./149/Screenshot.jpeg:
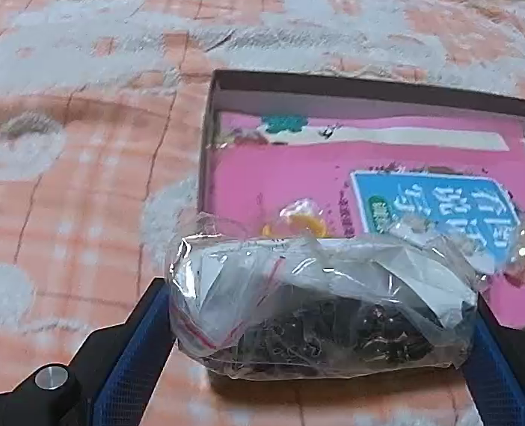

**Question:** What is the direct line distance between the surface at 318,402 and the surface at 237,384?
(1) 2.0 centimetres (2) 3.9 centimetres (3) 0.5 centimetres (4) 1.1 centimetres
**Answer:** 2

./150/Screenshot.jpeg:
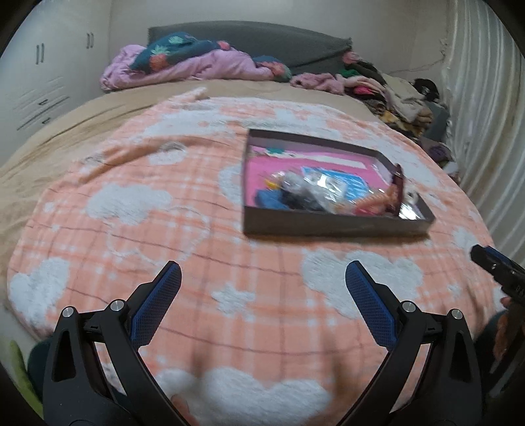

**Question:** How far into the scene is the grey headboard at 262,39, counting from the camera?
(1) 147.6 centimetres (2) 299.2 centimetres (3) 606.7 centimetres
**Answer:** 1

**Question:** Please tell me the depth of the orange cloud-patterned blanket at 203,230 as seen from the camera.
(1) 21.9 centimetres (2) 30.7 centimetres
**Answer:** 1

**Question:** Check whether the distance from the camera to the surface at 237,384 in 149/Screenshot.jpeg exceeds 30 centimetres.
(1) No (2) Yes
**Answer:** 1

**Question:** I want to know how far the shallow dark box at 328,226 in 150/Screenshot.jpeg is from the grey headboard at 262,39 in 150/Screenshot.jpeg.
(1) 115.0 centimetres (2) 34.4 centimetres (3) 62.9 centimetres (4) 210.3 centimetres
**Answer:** 4

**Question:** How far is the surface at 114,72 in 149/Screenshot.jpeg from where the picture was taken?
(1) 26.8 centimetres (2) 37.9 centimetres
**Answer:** 2

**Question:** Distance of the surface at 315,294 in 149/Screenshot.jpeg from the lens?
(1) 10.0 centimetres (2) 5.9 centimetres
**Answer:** 1

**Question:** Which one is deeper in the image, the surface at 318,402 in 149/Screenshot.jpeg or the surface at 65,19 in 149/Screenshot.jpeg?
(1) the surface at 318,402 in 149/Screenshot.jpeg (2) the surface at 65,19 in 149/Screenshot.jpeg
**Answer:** 2

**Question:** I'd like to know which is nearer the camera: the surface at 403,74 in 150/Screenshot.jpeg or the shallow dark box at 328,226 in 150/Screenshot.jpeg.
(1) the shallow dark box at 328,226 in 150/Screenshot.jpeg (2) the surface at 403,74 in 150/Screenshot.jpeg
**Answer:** 1

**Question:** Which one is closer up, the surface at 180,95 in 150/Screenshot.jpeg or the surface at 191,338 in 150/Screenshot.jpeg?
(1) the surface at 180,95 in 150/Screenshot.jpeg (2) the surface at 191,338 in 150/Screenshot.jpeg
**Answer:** 2

